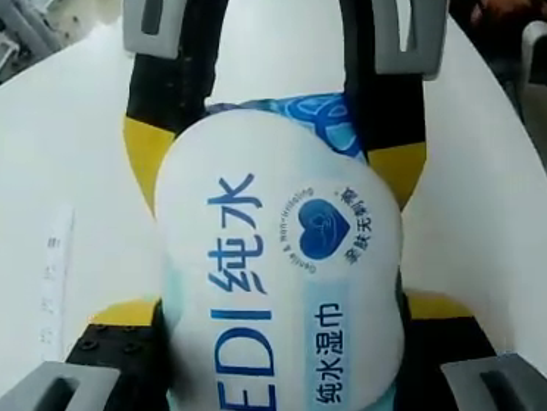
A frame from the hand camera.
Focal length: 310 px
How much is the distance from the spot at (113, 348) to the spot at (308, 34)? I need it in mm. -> Close to 429 mm.
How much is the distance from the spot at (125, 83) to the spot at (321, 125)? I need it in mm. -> Close to 442 mm.
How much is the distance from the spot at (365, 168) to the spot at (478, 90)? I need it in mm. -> Close to 332 mm.
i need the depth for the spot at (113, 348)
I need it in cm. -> 7.1 cm from the camera.
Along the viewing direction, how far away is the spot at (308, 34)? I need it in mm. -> 386 mm, roughly.
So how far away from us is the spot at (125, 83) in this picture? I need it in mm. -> 424 mm or so.
